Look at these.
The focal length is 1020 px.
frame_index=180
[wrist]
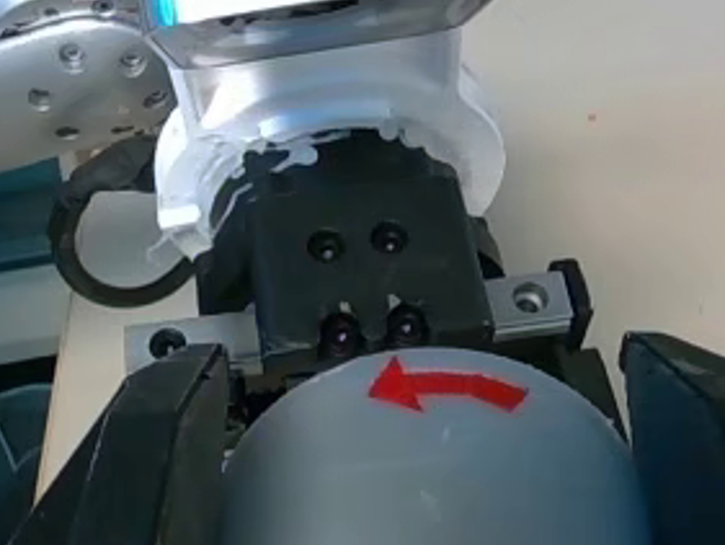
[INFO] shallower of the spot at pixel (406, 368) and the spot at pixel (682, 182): The spot at pixel (406, 368).
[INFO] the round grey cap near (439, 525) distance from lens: 0.11 m.
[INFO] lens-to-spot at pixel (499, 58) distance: 0.54 m.
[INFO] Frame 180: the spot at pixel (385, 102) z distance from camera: 0.18 m.
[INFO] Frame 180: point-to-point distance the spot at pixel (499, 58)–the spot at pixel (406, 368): 0.43 m.
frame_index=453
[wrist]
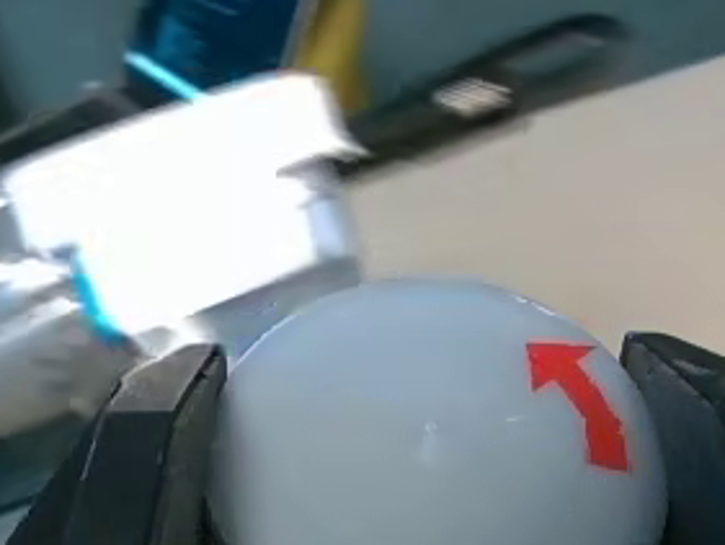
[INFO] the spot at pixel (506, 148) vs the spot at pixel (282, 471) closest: The spot at pixel (282, 471).
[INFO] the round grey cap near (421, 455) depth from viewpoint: 0.11 m.
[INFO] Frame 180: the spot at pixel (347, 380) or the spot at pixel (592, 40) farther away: The spot at pixel (592, 40).
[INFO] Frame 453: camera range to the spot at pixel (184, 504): 0.10 m.
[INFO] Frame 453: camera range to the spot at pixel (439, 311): 0.12 m.
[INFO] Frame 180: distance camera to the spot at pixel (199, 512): 0.11 m.
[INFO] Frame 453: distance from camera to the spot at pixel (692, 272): 0.50 m.
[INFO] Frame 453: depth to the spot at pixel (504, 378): 0.11 m.
